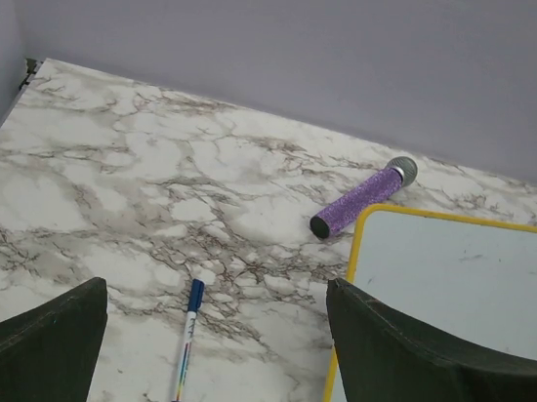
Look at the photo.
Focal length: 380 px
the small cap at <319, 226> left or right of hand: Right.
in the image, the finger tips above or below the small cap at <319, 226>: Below.
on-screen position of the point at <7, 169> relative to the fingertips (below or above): Above.
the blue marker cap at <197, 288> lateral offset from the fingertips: Left by 3.4 cm.
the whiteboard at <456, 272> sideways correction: Right by 22.0 cm.
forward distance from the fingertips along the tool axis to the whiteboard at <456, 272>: 12.8 cm.
